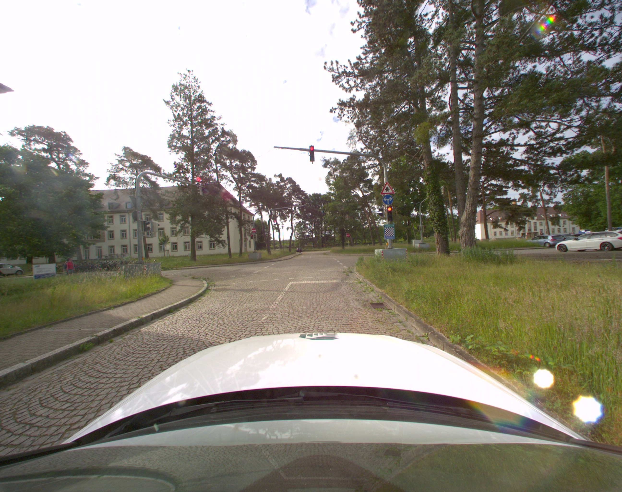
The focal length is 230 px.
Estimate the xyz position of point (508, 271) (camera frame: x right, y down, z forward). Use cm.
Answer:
(581, 81, 701)

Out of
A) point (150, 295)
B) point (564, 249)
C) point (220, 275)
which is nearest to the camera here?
point (150, 295)

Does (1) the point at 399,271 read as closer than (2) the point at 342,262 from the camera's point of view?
Yes

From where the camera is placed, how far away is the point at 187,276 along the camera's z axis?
1569 centimetres

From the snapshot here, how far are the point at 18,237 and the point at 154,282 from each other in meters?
22.9

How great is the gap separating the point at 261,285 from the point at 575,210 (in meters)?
109

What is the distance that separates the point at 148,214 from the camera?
54124 millimetres

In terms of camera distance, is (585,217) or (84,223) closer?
(84,223)

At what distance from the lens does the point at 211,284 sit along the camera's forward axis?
12413 mm

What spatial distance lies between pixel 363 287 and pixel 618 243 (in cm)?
2027

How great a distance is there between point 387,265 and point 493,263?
4.38 metres

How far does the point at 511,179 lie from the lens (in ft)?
52.3

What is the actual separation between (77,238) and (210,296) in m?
31.3

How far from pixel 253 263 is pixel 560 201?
88890mm

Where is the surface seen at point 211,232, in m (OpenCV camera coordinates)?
(-11.20, -1.23, 25.10)

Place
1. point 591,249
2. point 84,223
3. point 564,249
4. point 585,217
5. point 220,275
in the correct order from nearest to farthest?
1. point 220,275
2. point 591,249
3. point 564,249
4. point 84,223
5. point 585,217

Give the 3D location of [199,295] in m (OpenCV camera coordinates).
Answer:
(-4.26, 1.84, 8.55)

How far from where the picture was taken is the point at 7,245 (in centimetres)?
2221

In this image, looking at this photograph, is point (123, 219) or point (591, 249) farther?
point (123, 219)

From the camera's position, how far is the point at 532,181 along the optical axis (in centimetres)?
1349

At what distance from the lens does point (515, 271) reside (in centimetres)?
708

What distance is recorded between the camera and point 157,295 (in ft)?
27.9

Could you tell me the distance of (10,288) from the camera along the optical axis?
42.7 ft
